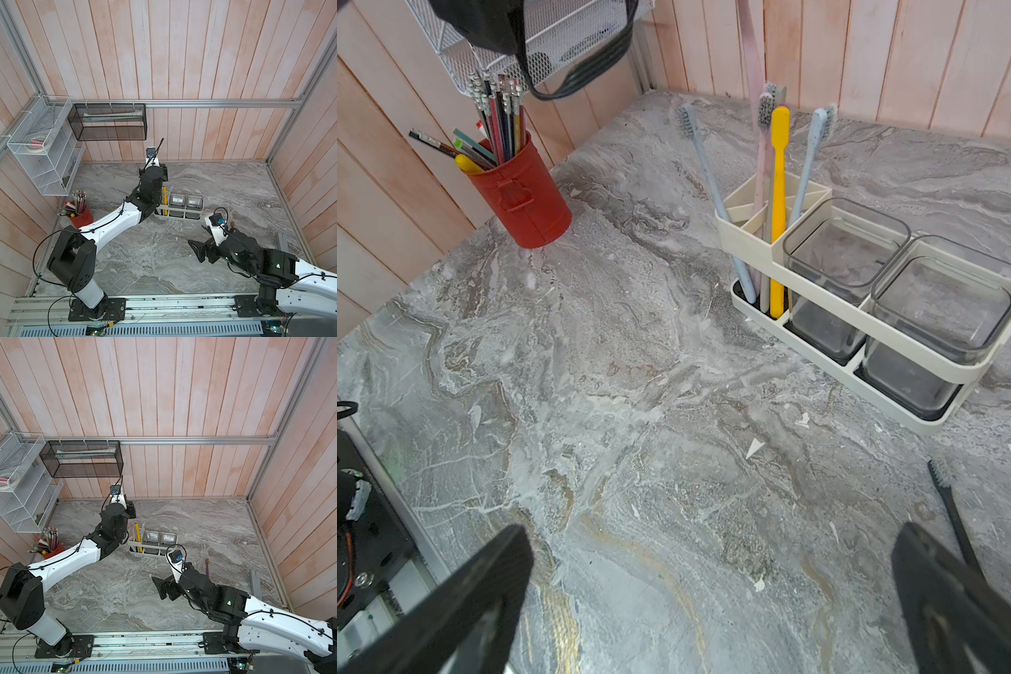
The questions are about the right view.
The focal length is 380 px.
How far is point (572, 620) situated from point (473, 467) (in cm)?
18.1

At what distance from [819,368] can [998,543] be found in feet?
0.575

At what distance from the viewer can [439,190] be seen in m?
0.635

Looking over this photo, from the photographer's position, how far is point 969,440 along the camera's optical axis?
0.912 ft

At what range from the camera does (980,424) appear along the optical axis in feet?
0.925

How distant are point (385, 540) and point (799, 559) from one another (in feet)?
1.210

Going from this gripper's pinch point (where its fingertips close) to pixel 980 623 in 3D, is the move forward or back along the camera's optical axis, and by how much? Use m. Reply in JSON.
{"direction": "back", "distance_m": 0.035}

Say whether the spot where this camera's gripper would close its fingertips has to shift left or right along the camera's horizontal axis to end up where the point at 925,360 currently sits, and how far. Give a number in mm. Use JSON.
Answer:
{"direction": "right", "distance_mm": 157}

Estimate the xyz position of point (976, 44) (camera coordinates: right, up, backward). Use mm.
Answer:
(376, 338, -422)

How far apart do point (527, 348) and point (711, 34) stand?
613mm

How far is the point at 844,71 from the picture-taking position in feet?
1.799

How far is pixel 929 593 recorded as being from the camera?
7.5 cm

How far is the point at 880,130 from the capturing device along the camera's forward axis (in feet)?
1.705

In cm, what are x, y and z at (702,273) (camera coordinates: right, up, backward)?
(3.7, 7.3, -46.4)

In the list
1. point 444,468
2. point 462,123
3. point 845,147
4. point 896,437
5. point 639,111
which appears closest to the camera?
point 896,437

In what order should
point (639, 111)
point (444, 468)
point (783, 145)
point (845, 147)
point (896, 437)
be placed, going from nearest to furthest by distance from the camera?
1. point (783, 145)
2. point (896, 437)
3. point (444, 468)
4. point (845, 147)
5. point (639, 111)

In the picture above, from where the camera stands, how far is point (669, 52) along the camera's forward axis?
759mm

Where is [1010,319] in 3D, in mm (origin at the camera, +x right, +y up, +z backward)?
(211, 10, -213)

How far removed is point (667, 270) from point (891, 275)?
0.930ft

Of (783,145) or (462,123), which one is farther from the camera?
(462,123)

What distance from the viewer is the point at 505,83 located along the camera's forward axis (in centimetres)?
45.7

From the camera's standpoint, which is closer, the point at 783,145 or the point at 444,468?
the point at 783,145

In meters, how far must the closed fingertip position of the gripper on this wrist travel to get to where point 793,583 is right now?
0.222

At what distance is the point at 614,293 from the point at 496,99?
0.243 meters

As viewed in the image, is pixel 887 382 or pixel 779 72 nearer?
pixel 887 382

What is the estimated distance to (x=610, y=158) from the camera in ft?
2.230

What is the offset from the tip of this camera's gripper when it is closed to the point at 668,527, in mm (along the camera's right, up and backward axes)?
(-14, -97, -220)
